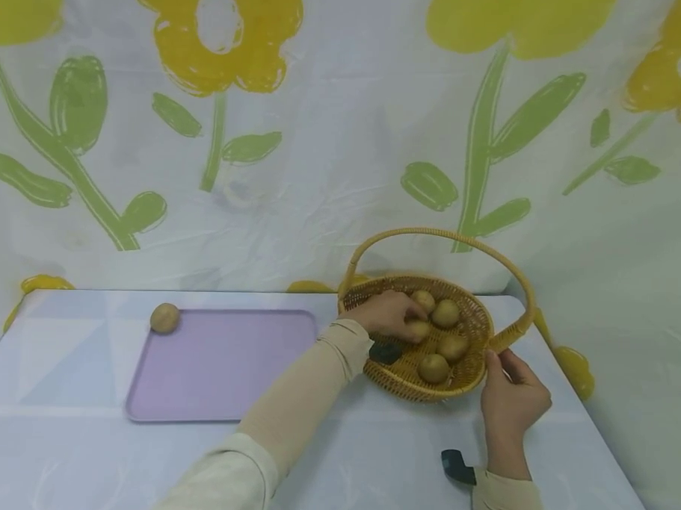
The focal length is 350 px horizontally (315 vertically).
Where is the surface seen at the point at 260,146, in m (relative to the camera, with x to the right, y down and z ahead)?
(-0.115, -0.173, 0.495)

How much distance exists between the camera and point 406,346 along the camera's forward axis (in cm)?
65.0

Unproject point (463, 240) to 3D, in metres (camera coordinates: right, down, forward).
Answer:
(0.150, -0.019, 0.454)

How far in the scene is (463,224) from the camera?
641 millimetres

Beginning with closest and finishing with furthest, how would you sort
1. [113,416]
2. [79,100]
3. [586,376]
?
[79,100] < [113,416] < [586,376]

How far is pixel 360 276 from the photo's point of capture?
711 millimetres

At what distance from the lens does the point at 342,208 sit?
58.7 cm

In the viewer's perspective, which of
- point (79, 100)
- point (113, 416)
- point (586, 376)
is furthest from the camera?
point (586, 376)

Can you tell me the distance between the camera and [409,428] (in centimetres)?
54.5

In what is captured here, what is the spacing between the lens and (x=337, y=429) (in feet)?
1.728

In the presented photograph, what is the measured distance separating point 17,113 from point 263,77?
0.314m

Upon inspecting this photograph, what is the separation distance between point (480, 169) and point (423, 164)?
8.9 centimetres

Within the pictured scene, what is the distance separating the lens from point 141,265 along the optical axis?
62.1 cm

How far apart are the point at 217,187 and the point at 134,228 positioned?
0.560 feet

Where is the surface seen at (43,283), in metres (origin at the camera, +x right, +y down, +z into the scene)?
(-0.575, 0.062, 0.615)

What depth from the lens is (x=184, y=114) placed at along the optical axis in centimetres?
44.6

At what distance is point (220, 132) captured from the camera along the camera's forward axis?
1.554 feet

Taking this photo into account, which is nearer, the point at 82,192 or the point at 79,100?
the point at 79,100

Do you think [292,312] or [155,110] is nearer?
[155,110]

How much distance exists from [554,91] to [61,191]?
0.723 metres

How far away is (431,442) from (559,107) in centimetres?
55.9

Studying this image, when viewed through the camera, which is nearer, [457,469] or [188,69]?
[188,69]

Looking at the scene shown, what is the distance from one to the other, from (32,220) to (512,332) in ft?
2.523
